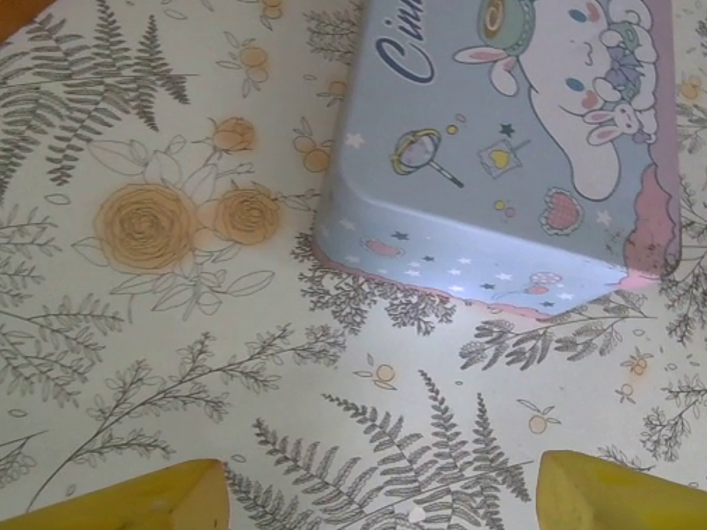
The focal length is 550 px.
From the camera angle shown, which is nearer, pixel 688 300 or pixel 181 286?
pixel 181 286

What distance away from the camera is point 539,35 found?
0.211 m

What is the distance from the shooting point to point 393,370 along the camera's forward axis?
0.763ft

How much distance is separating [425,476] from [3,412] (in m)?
0.161

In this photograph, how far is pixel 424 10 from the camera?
0.657 ft

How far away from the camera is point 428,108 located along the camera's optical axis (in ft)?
0.614

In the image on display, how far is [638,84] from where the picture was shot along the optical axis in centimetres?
21.5

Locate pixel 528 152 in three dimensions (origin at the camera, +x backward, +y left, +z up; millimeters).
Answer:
(-191, -62, 40)

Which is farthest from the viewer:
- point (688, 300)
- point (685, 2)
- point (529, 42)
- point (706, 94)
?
point (685, 2)

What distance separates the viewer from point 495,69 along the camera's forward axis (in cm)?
20.0

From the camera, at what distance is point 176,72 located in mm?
256

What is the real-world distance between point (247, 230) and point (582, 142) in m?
0.139

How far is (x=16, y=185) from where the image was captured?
0.733 feet

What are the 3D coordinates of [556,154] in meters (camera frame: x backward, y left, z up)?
(-0.194, -0.073, 0.039)

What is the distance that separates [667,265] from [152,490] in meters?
0.181

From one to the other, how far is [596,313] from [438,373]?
0.090 meters

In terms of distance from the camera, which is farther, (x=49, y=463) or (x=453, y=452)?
(x=453, y=452)
